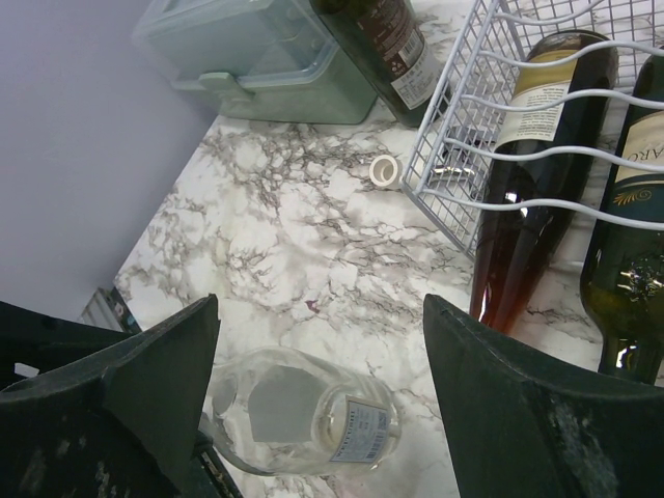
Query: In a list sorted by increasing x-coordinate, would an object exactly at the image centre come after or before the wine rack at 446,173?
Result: before
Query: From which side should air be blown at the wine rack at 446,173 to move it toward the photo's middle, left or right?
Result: right
